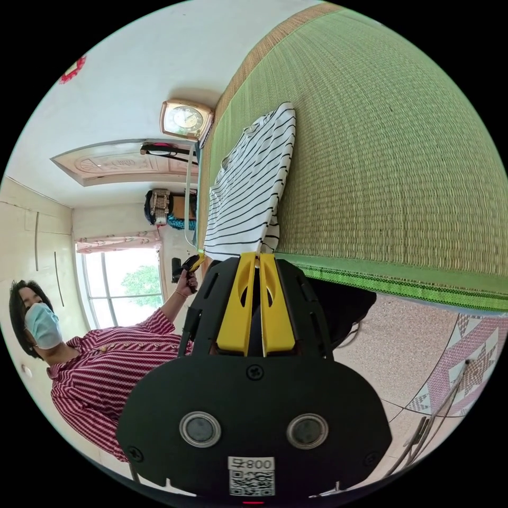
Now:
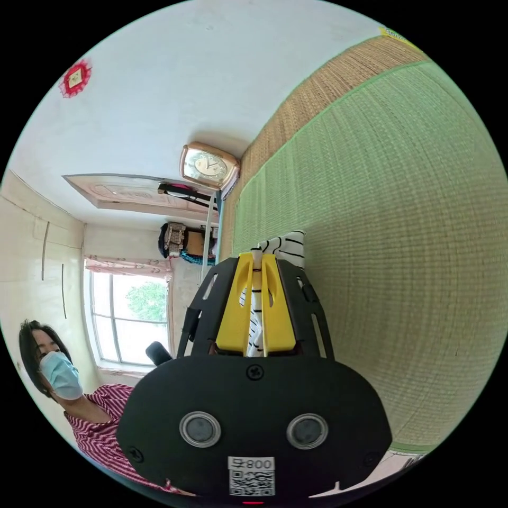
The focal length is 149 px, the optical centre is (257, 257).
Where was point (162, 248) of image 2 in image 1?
[148, 214]
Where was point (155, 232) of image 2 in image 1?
[141, 203]
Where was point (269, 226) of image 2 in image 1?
[233, 138]
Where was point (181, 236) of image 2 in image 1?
[166, 201]
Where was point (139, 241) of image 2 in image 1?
[126, 215]
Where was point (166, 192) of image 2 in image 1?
[148, 152]
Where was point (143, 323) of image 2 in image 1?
[138, 297]
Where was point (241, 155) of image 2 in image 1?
[215, 105]
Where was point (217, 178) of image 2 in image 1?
[195, 129]
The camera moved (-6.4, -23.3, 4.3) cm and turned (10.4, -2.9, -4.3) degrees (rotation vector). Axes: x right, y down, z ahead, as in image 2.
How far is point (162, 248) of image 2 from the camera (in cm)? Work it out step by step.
In image 1: (148, 214)
Lens distortion: too large to triangulate
Estimated depth ≈ 168.3 cm
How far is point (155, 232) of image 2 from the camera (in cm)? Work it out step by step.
In image 1: (141, 203)
Lens distortion: too large to triangulate
Estimated depth ≈ 218.8 cm
